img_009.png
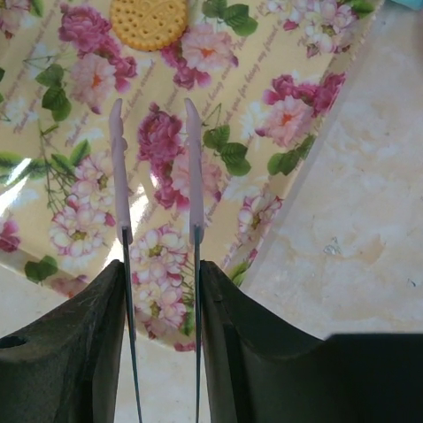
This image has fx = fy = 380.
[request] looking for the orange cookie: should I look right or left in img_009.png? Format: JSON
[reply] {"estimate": "left"}
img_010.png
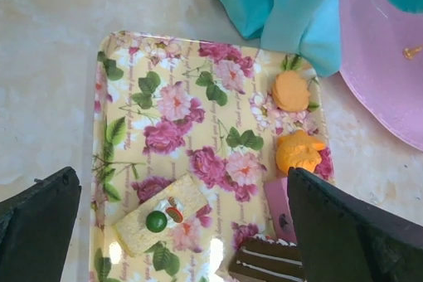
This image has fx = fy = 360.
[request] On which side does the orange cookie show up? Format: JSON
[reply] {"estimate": "right"}
